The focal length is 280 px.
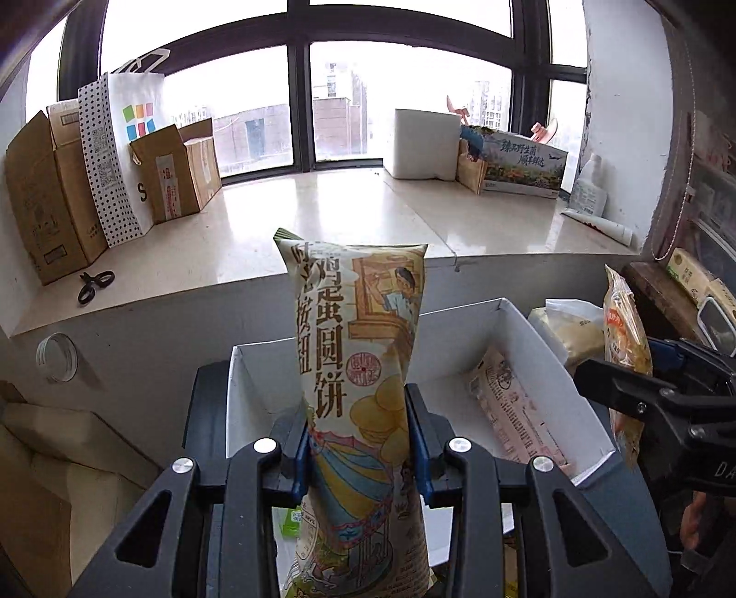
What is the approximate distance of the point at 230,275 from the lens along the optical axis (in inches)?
12.26

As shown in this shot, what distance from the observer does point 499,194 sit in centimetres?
58.2

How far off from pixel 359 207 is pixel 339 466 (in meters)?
0.461

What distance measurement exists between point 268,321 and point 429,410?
225 mm

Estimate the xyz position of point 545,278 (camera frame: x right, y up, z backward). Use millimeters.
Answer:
(297, 65, -389)

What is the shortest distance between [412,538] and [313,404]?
0.062 meters

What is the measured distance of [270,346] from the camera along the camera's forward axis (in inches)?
9.70

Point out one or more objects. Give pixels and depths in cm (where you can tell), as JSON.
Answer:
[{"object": "pink packet", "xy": [515, 414], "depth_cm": 25.2}, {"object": "white box", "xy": [258, 391], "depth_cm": 27.9}, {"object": "tall cream egg-biscuit bag", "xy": [359, 331], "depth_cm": 9.4}, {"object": "crisp bag", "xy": [626, 331]}]

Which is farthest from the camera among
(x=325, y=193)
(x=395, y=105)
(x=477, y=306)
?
(x=395, y=105)

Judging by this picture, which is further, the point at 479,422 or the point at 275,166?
the point at 275,166

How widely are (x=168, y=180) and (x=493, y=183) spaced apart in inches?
29.30

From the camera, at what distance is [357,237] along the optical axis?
0.375 m

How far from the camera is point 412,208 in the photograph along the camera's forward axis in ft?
1.538

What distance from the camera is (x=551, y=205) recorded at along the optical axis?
573mm

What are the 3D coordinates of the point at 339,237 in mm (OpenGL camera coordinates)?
(-32, 111, -376)

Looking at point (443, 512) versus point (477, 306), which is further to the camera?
point (477, 306)

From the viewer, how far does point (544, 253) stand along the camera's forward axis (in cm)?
36.1

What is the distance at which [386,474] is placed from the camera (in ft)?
0.257
